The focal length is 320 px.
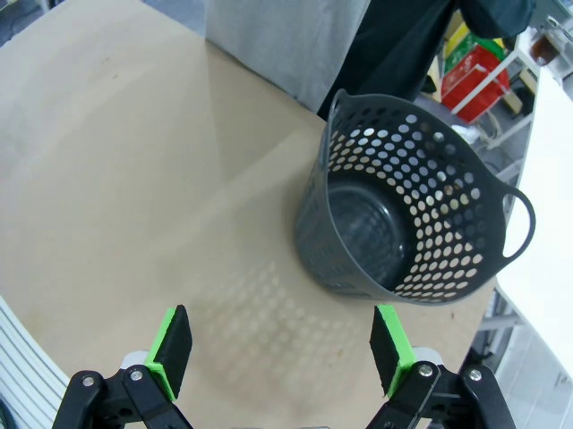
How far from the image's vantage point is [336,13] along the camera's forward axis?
0.39m

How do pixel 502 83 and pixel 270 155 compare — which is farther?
pixel 502 83

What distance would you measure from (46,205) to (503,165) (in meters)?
2.62

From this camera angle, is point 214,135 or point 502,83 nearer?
point 214,135

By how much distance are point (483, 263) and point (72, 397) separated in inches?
16.96

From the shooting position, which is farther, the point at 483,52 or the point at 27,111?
the point at 483,52

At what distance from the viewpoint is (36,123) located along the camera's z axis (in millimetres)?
441

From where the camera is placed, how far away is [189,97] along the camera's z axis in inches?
20.63

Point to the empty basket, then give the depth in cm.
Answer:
(403, 232), 53.0 cm

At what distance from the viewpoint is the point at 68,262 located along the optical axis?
1.314ft

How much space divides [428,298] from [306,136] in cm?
33.9

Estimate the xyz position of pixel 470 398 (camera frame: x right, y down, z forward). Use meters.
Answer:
(0.055, 0.052, 0.076)

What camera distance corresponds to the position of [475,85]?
1737 millimetres

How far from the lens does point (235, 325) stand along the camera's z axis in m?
0.44

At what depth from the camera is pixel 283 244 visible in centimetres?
48.8

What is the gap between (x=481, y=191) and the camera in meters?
0.37

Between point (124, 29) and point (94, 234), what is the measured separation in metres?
0.45

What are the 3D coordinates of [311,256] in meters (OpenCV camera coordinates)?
(0.032, 0.042, 0.426)
